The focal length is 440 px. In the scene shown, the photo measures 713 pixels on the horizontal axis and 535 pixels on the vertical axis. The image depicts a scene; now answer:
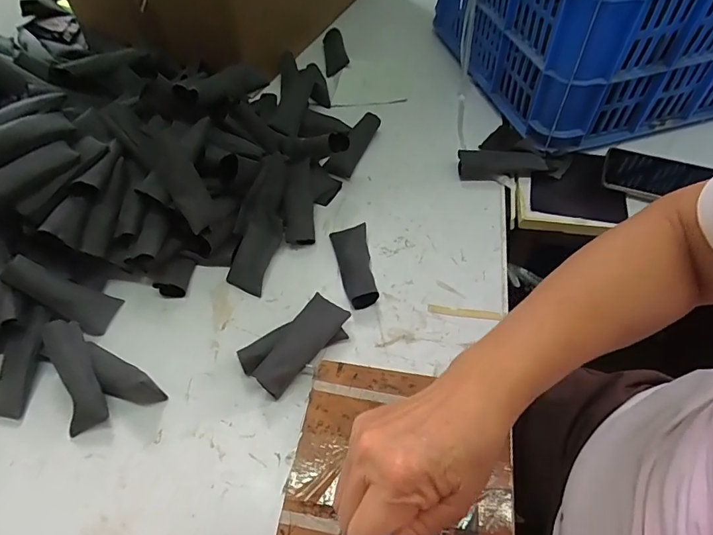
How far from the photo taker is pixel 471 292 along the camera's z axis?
18.81 inches

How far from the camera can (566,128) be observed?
54.3 centimetres

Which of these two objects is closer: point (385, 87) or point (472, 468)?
point (472, 468)

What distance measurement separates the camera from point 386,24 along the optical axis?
2.717ft

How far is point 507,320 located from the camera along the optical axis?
29.4 cm

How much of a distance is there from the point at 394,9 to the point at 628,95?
46.0 cm

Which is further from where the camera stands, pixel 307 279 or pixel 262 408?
pixel 307 279

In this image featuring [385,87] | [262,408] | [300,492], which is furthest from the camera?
[385,87]

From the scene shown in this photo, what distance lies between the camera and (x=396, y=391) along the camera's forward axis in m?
0.404

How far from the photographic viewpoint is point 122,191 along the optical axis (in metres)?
0.488

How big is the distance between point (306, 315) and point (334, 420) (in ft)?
0.345

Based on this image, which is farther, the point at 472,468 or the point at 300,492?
the point at 300,492

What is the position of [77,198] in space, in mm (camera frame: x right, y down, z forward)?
(-282, -70, 448)

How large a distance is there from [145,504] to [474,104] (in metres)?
0.617

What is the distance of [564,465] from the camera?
42.8 cm

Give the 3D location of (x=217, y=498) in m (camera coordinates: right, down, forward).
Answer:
(-0.117, 0.194, 0.373)

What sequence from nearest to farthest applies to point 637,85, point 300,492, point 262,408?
point 300,492 < point 262,408 < point 637,85

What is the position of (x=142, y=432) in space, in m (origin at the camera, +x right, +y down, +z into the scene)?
(-0.196, 0.152, 0.407)

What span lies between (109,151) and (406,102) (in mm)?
406

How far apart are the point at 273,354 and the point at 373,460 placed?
21.4cm

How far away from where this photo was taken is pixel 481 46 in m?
0.674

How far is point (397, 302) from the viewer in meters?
0.473

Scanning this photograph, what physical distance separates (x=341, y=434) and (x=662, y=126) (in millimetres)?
564
